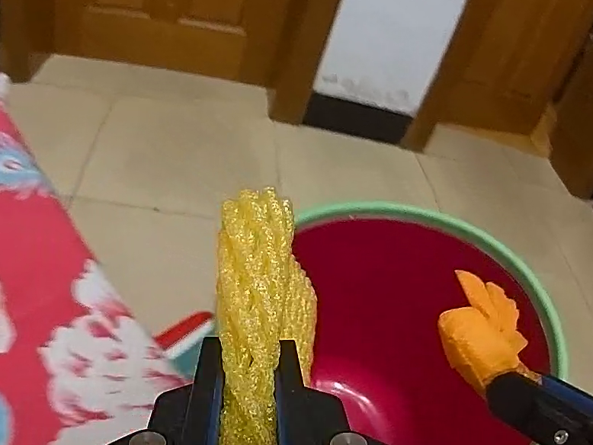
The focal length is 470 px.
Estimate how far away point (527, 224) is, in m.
1.405
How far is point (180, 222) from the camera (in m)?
1.062
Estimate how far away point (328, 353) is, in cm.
49.7
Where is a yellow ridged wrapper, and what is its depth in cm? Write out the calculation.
Pixel: (265, 295)
Endpoints: (219, 336), (313, 336)
Span in the image = 313 - 219 = 94 px
Actual span: about 2.5 cm
Distance from the camera = focal length * actual span / span in the image = 470 * 2.5 / 94 = 12.5 cm
